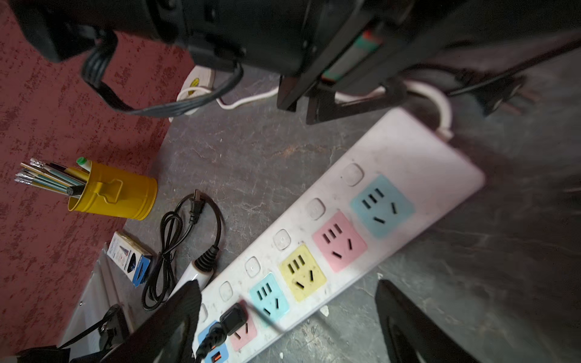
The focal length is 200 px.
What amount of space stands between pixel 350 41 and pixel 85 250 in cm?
72.2

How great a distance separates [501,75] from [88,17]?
9.43 inches

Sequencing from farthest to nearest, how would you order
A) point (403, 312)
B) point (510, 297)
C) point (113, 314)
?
point (113, 314) → point (510, 297) → point (403, 312)

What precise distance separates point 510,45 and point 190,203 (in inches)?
17.00

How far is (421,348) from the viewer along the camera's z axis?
0.064m

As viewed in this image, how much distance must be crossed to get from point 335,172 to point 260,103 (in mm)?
205

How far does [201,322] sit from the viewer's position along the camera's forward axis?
0.726 ft

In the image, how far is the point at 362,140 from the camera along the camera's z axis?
168mm

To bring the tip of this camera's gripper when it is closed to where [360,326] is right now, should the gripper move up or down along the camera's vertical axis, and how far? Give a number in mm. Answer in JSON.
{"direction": "down", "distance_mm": 65}

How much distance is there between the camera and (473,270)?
14.1cm

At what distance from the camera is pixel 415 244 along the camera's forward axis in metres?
0.163

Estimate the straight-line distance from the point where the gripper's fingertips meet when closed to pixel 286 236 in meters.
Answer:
0.091

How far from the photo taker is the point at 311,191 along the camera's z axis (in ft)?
0.595

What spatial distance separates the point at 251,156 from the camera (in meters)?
0.306

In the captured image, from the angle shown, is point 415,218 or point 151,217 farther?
point 151,217

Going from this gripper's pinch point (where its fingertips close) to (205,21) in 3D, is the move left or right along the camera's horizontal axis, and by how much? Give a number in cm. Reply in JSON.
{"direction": "left", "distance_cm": 2.9}

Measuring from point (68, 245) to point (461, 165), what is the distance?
2.440 feet

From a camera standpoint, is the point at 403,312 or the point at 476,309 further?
the point at 476,309

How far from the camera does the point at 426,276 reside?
6.07 inches

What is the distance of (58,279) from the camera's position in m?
0.489

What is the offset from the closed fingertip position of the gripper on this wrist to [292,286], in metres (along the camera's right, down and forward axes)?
(0.004, 0.038, 0.082)

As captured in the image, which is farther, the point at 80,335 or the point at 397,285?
the point at 80,335

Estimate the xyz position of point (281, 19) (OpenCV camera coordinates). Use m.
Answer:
(-0.002, -0.051, 0.071)

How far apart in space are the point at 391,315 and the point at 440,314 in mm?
100

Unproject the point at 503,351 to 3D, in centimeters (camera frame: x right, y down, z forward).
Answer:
(13.3, 10.0, 12.5)

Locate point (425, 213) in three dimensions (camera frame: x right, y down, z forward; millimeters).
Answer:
(95, 23, 139)

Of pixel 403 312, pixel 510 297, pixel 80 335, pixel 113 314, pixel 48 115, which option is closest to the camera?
pixel 403 312
